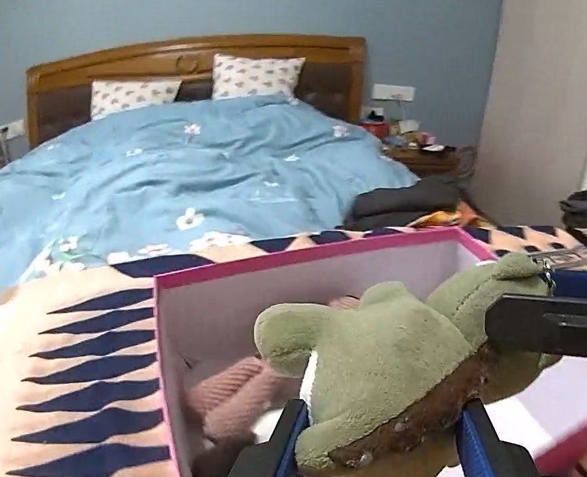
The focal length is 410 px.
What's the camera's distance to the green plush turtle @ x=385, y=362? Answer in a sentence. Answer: It's roughly 0.110 m from the lens.
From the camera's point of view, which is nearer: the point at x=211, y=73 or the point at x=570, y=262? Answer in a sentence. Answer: The point at x=570, y=262 is nearer the lens.
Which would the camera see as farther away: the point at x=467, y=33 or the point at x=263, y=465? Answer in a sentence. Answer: It's the point at x=467, y=33.
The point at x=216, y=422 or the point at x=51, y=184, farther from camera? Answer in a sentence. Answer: I'd go with the point at x=51, y=184.
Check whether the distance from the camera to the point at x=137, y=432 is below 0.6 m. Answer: Yes.
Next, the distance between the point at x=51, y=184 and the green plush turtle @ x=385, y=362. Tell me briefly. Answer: Straight line: 1.488 m.
